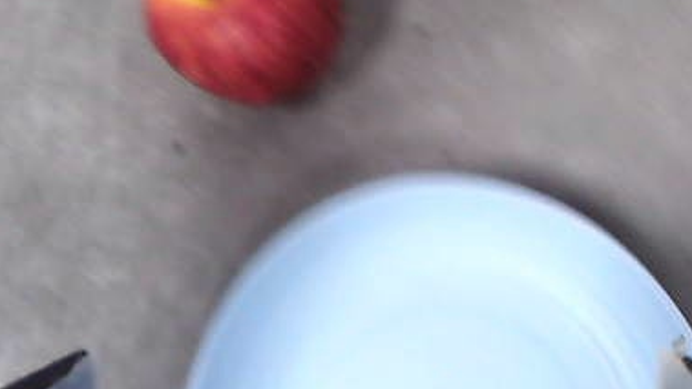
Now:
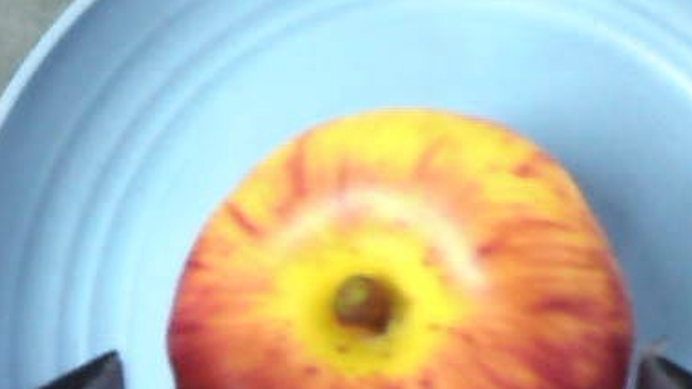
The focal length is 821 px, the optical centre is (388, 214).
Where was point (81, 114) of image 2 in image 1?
[240, 366]
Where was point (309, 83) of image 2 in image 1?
[361, 323]
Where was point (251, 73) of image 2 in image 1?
[328, 321]
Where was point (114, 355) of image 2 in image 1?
on the gripper
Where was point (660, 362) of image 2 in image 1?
on the gripper
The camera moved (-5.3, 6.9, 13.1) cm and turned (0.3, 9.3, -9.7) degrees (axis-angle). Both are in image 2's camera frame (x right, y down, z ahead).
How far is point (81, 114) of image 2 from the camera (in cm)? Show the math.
Same point in image 1: (240, 366)
Lens distortion: small
With the camera's turn undone = (240, 366) rotated by (-0.3, -9.3, 9.7) degrees = (72, 338)
Disparity in y = 338 − 114 = 224 px
Pixels from centre = 338 − 214 = 124 px
Depth = (focal length × move down − pixels from centre × move ahead) ÷ disparity = (821 × 6.9 − 124 × 13.1) ÷ 224 = (5664.9 − 1624.4) ÷ 224 = 4040.5 ÷ 224 = 18.0 cm
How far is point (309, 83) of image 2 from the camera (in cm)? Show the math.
Same point in image 1: (361, 323)
Lens distortion: small
With the camera's turn undone = (361, 323) rotated by (-0.3, -9.3, 9.7) degrees = (207, 312)
Disparity in y = 312 − 83 = 229 px
Pixels from centre = 312 − 214 = 98 px
Depth = (focal length × move down − pixels from centre × move ahead) ÷ disparity = (821 × 6.9 − 98 × 13.1) ÷ 229 = (5664.9 − 1283.8) ÷ 229 = 4381.1 ÷ 229 = 19.1 cm
